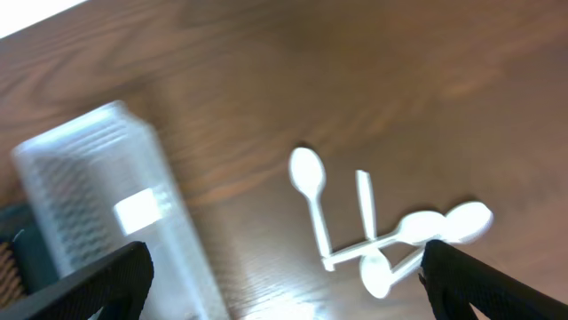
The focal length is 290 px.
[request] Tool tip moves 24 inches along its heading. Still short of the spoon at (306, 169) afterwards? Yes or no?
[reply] No
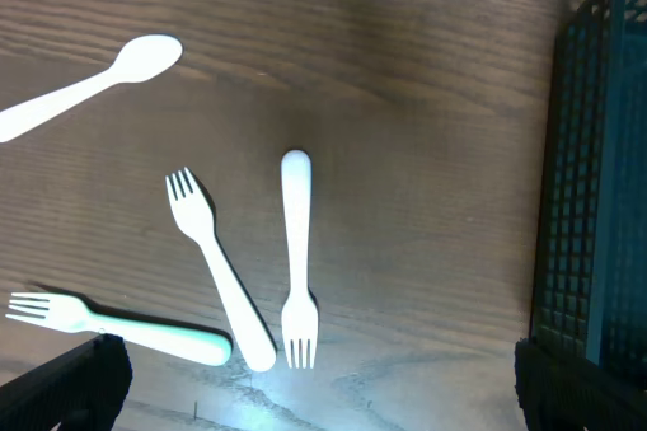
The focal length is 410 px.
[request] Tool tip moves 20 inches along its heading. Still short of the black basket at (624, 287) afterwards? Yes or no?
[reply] No
